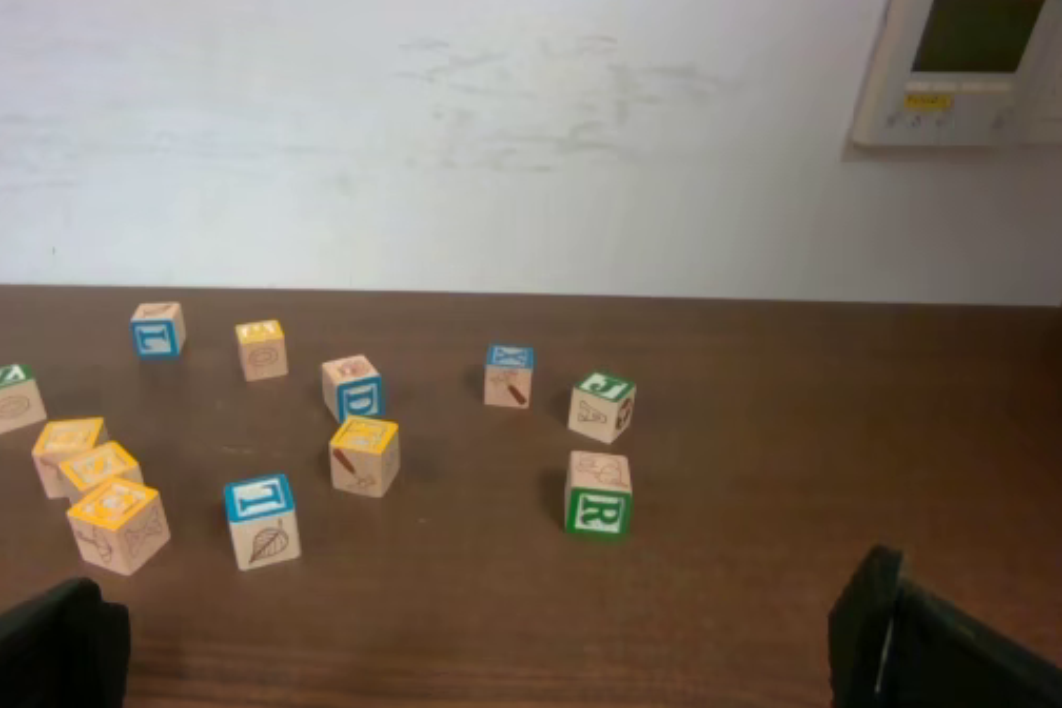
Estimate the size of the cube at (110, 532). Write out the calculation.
Physical size ~ 4.6 cm
Endpoints: (80, 555), (159, 498)
Size in pixels = sqrt((159 - 80)**2 + (555 - 498)**2) = 97 px
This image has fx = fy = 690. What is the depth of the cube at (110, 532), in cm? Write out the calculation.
Depth = focal length * physical size / size in pixels = 690 * 4.6 / 97 = 32.7 cm
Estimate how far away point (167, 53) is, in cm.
53.3
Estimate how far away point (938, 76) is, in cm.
52.8
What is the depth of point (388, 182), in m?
0.583
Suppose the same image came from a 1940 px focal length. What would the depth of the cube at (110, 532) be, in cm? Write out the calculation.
Depth = focal length * physical size / size in pixels = 1940 * 4.6 / 97 = 92.0 cm
